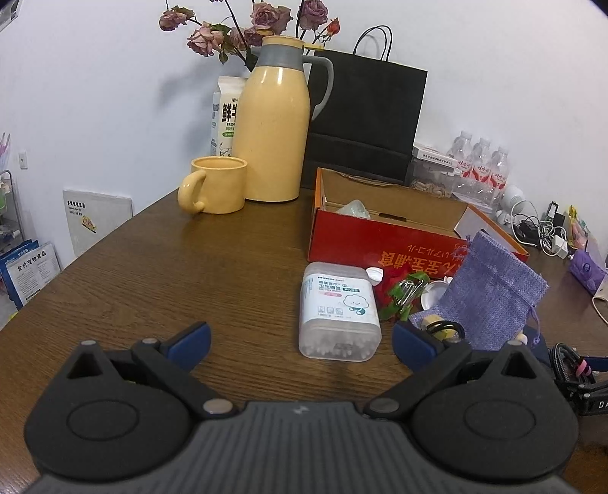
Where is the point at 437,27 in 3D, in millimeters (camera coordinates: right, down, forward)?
(352, -588, 494)

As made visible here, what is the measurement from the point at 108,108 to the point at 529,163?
4.429ft

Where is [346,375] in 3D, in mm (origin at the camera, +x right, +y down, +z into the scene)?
(36, 97, 213)

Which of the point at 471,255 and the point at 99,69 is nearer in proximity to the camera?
the point at 471,255

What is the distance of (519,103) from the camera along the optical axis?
54.2cm

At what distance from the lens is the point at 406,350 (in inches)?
4.82

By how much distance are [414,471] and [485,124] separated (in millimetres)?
838

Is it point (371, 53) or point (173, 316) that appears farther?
point (371, 53)

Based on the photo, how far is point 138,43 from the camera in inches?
23.07

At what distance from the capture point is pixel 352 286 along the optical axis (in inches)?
9.64

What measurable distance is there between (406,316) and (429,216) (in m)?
0.350

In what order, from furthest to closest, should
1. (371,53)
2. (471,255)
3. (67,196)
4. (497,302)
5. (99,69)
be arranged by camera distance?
1. (67,196)
2. (99,69)
3. (371,53)
4. (471,255)
5. (497,302)

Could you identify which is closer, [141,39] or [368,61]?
[368,61]

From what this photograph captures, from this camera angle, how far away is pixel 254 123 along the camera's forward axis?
0.445 m

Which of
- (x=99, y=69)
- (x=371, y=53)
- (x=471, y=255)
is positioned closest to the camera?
(x=471, y=255)

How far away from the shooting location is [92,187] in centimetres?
83.8

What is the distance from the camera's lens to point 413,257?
1.108ft

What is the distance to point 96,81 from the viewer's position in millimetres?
643

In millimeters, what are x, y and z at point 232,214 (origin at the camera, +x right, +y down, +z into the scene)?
(-114, -66, 453)

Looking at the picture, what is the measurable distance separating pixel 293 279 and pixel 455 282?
178 mm

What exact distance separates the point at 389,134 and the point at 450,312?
437mm

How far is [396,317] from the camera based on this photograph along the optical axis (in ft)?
0.887

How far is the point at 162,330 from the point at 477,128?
2.701 ft
